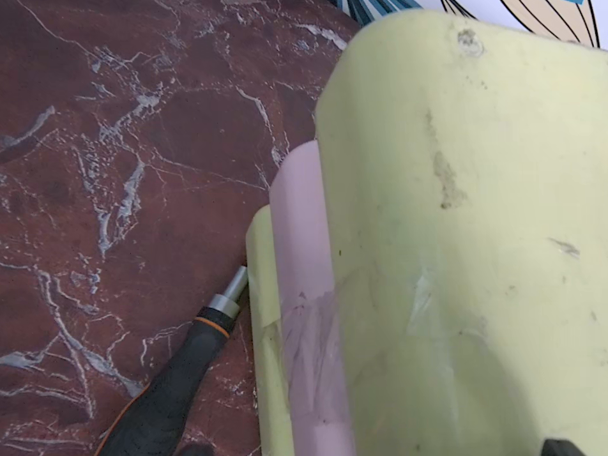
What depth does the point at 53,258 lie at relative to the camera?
0.969ft

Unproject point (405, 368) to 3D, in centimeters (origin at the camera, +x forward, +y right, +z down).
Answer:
(10.1, 2.5, 3.1)

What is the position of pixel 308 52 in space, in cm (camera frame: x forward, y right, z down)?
(40.5, 0.7, -15.5)

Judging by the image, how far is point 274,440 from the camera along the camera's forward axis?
0.810 feet

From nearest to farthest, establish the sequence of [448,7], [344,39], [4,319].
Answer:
[4,319]
[448,7]
[344,39]

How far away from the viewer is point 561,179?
0.120 m

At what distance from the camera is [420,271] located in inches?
4.13

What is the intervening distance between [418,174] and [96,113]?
0.288 meters

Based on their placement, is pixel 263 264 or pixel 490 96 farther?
pixel 263 264

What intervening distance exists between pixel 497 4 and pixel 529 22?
0.034 meters

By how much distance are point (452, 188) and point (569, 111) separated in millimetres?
59

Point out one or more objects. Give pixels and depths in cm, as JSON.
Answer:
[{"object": "black screwdriver", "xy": [160, 418], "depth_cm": 25.7}]

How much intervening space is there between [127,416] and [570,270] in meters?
0.238

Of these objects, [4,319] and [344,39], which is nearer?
[4,319]

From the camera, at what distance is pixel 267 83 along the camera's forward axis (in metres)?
0.381

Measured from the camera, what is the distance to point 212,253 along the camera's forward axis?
323 mm

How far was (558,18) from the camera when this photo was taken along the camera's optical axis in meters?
0.353

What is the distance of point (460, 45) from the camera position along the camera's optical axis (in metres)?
0.124
